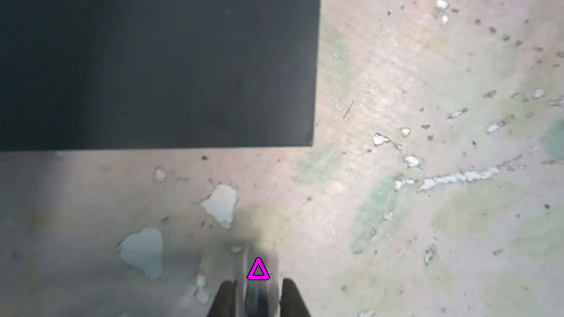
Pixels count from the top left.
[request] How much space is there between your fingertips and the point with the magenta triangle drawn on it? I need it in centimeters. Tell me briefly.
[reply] About 2.3 centimeters.
